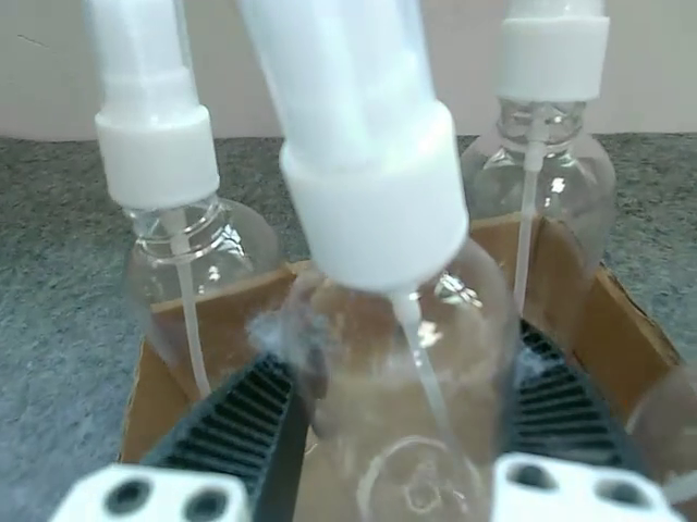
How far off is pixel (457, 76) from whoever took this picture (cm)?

It's 26.9 centimeters away.

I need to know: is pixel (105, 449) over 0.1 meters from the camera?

Yes.

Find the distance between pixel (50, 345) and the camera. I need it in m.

Around 0.225 meters.

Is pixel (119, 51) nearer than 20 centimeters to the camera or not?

Yes.

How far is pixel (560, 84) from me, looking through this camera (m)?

It's 0.101 meters away.

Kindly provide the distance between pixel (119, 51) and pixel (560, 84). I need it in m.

roughly 0.085 meters

